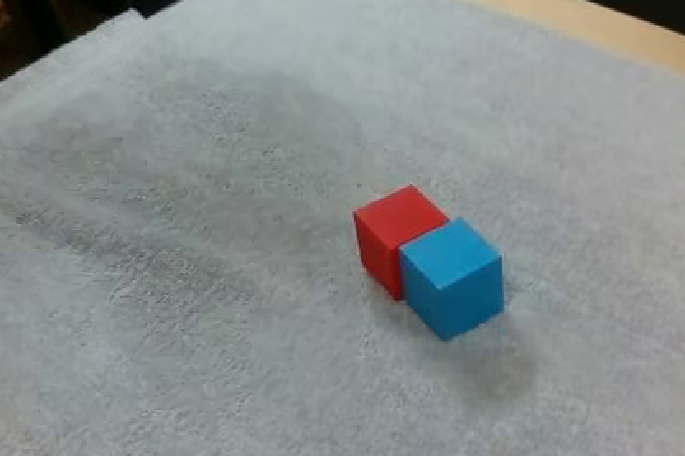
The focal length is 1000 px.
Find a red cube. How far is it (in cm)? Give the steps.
Location: (394, 237)
Opposite edges: (365, 267), (432, 201)
Apparent span = √((432 - 365)² + (267 - 201)²) = 94 px
True span ≈ 5.4 cm
Depth = focal length × true span / apparent span = 1000 × 5.4 / 94 = 57.4 cm
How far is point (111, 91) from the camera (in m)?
0.73
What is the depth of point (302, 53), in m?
0.73
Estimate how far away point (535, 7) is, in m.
0.74
